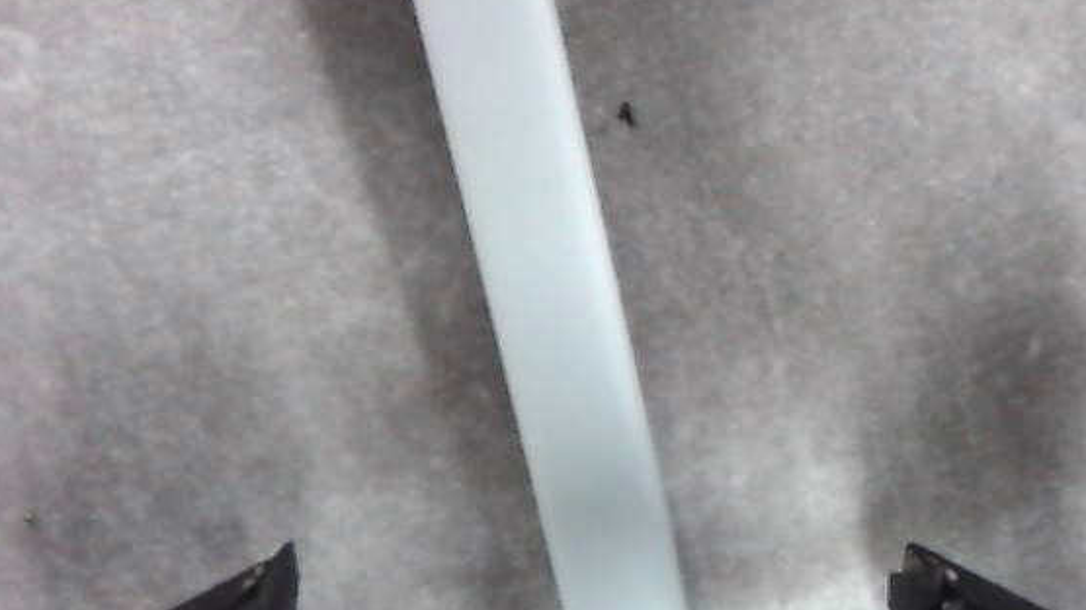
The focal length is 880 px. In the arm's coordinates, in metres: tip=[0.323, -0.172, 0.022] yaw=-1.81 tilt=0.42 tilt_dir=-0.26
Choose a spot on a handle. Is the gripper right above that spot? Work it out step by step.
Handle: at (557, 399)
Going straight down, the gripper lands at: (600, 577)
Error right in the image ≈ -0.006 m
Error up in the image ≈ 0.026 m
Image right, in the arm's axes = (cos(yaw), sin(yaw)) = (cos(-1.81), sin(-1.81)) = (-0.237, -0.972)
Image up, in the arm's axes = (-sin(yaw), cos(yaw)) = (0.972, -0.237)
Move = error right * image right + error up * image up = -0.006 * (-0.237, -0.972) + 0.026 * (0.972, -0.237) = (0.027, 0.000) m
Target = tip + move = (0.323, -0.172) + (0.027, 0.000) = (0.350, -0.172) m
Length of the move = sqrt(0.027^2 + 0.000^2) = 0.027 m
Lined up (within 0.02 m)? 0.027 >= 0.02, so no
